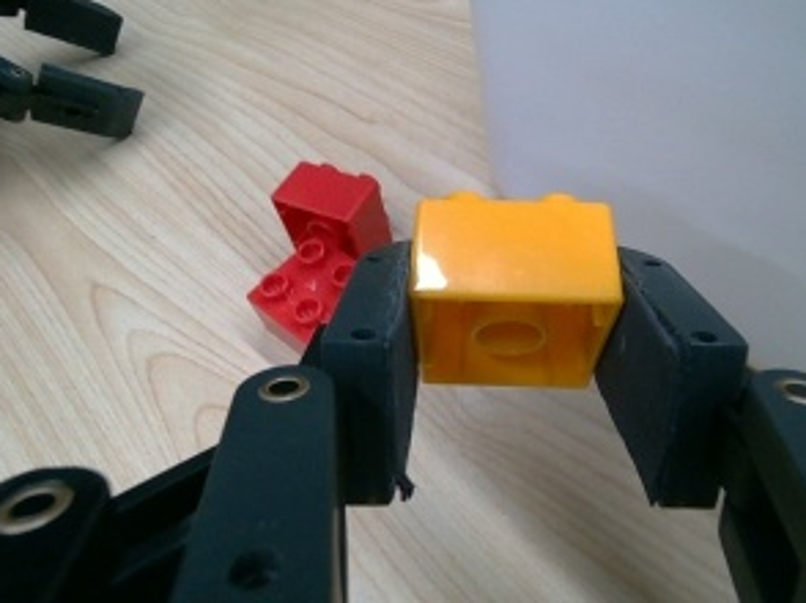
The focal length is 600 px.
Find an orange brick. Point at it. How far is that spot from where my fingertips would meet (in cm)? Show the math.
Where the fingertips would meet: pixel (506, 308), depth ≈ 11.2 cm
Orange brick: pixel (511, 286), depth ≈ 8.6 cm
Forward = object depth − fingertip depth = 8.6 − 11.2 = -2.6 cm
Right of the fingertips ≈ -0.1 cm
Down from the fingertips ≈ -0.5 cm
Straight-line distance = √(forward² + right² + down²) = √((-2.6)² + (-0.1)² + (-0.5)²) = 2.6 cm
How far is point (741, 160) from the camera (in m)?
0.121
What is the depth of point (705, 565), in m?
0.148
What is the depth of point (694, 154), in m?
0.129
